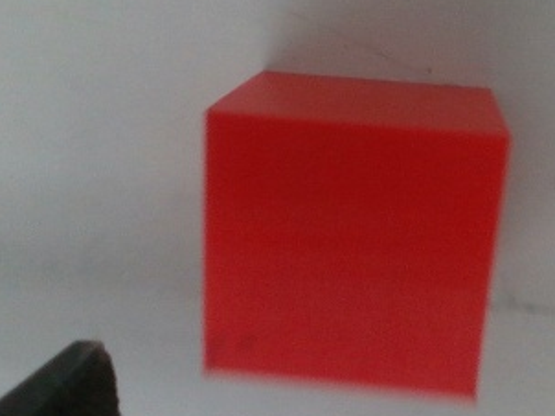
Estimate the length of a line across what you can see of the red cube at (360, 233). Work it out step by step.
True size: about 4.8 cm
Edge pixels: (204, 221), (495, 245)
Apparent size = sqrt((495 - 204)^2 + (245 - 221)^2) = 292 px
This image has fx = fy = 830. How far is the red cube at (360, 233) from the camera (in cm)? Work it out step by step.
Depth = focal length * true size / apparent size = 830 * 4.8 / 292 = 13.6 cm
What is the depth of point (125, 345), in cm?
20.0
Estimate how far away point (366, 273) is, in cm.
13.8
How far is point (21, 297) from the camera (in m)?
0.20
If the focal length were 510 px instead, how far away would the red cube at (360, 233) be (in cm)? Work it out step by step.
Depth = focal length * true size / apparent size = 510 * 4.8 / 292 = 8.4 cm
